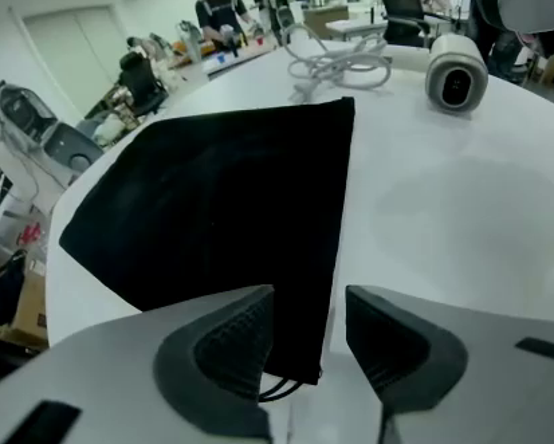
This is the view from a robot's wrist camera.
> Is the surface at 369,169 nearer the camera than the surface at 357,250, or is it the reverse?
the surface at 357,250
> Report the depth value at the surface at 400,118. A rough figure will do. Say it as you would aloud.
eighteen centimetres
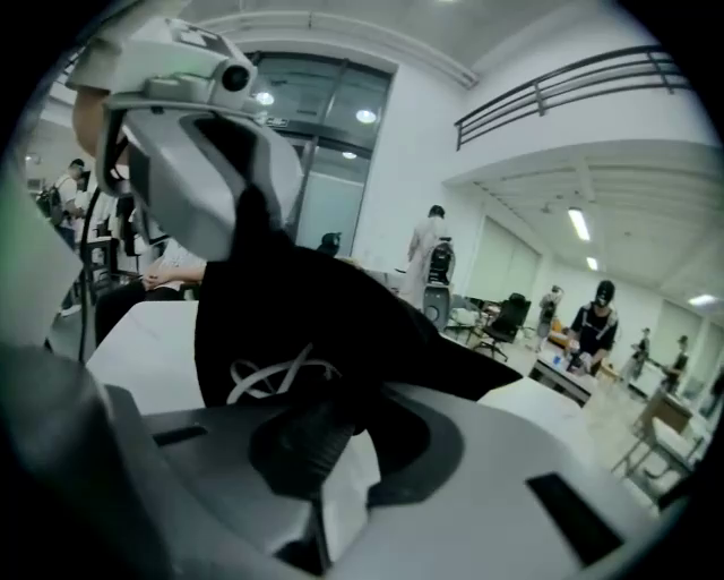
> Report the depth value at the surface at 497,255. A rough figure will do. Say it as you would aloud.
three hundred thirty centimetres
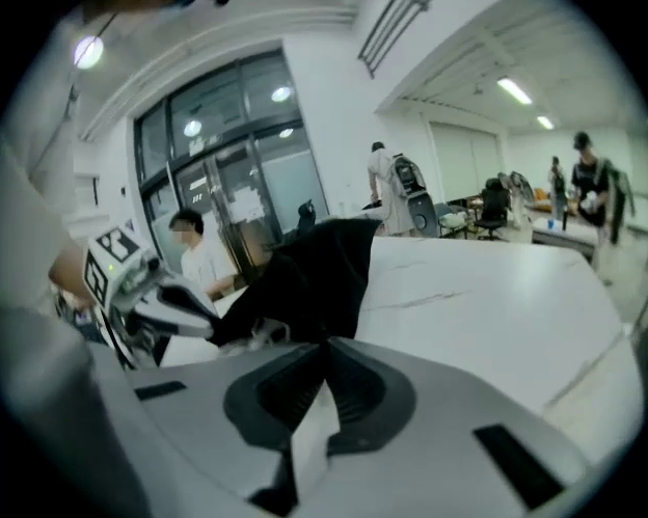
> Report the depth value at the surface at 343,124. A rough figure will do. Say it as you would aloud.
two hundred three centimetres
